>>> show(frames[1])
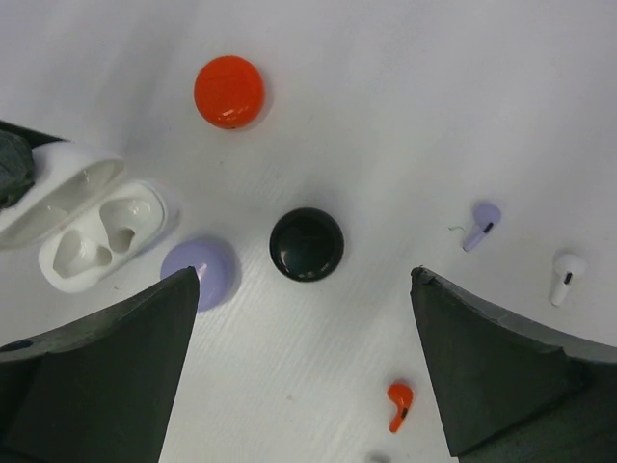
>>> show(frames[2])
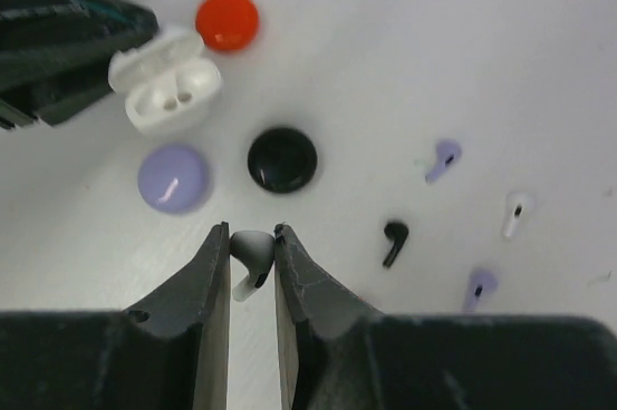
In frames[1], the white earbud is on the right.
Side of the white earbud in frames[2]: right.
